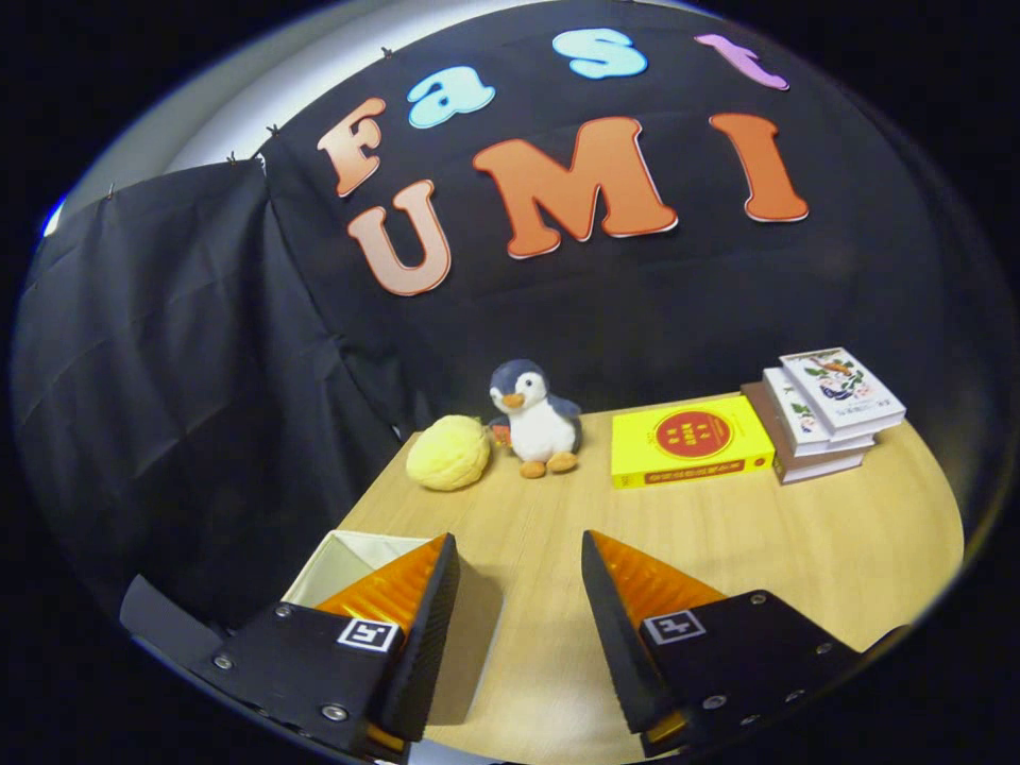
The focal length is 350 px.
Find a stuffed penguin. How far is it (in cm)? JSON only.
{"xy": [537, 420], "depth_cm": 59.7}
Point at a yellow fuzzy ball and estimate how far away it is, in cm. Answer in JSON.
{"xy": [448, 453], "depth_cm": 61.2}
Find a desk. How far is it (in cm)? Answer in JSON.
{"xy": [757, 542], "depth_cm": 33.4}
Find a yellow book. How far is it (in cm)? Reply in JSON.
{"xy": [690, 441], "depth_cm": 51.4}
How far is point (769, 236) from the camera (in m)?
0.487
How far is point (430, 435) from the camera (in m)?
0.639
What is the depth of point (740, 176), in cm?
43.9
